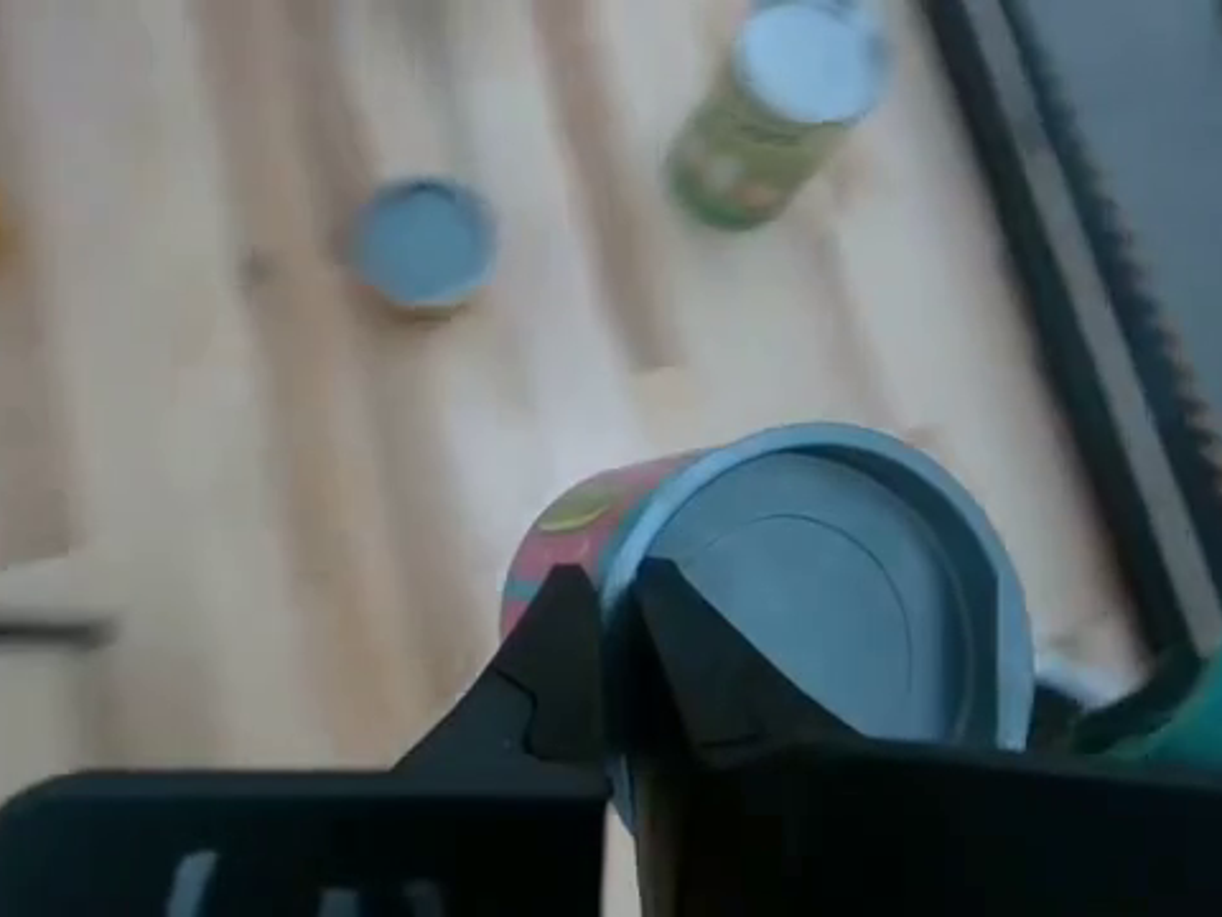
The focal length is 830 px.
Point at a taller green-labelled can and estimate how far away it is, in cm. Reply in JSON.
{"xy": [805, 75], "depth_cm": 34.5}
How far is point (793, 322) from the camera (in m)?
0.429
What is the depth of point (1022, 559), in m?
0.414
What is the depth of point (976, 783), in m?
0.037
